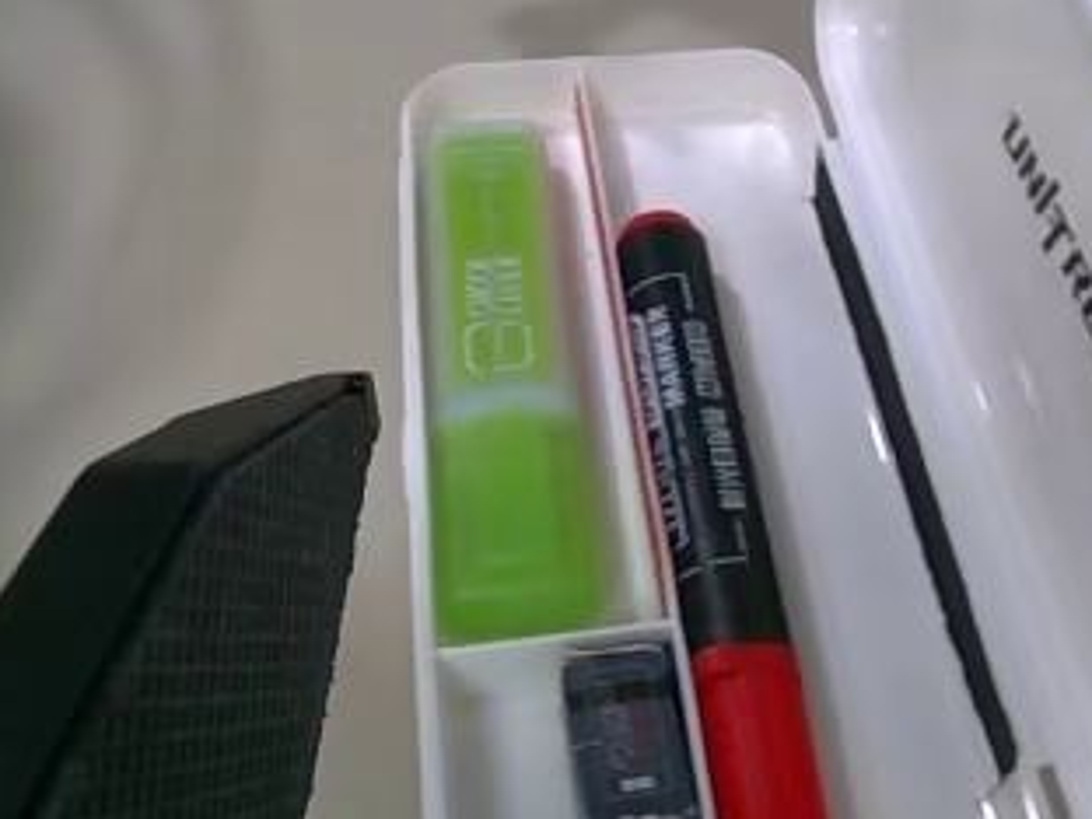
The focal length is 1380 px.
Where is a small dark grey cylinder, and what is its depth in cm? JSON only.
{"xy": [628, 771], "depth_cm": 18.7}
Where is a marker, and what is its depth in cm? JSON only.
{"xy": [712, 523], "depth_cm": 21.4}
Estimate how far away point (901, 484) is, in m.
0.239
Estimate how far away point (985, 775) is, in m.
0.202
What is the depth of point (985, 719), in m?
0.209
